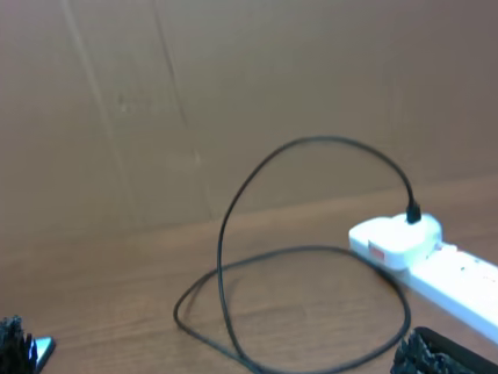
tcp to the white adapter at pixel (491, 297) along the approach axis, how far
18.6cm.

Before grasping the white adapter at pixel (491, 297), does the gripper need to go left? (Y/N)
N.

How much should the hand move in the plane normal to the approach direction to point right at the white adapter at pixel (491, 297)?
Right 22.5cm, down 13.0cm.

